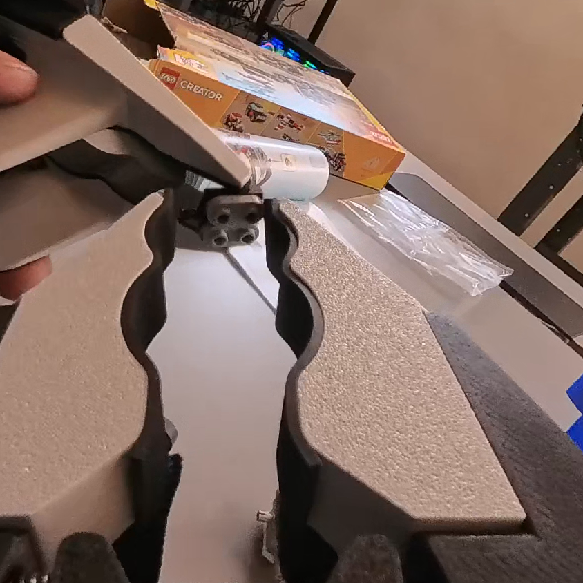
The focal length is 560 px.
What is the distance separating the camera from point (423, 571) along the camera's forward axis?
6.8cm

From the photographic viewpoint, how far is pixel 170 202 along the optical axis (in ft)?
0.420

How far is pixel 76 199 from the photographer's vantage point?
0.166 meters

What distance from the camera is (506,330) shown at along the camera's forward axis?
1.505ft

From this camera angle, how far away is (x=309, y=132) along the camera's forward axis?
1.654 ft

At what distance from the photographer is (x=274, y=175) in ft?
1.297

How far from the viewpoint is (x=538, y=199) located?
1701 millimetres
